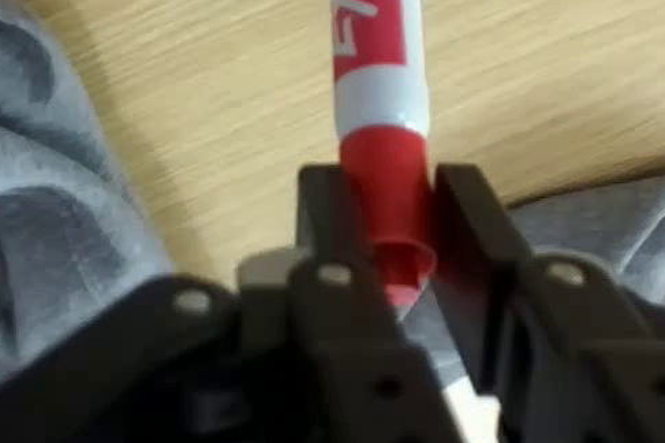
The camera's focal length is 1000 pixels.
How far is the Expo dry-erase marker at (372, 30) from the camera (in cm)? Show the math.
True size ≈ 1.5 cm
Endpoints: (332, 33), (421, 28)
Size in pixels = √((421 - 332)² + (33 - 28)²) = 89 px
Depth = focal length · true size / size in pixels = 1000 · 1.5 / 89 = 16.9 cm
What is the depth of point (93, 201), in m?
0.388
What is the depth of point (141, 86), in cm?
43.8
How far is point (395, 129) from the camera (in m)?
0.164
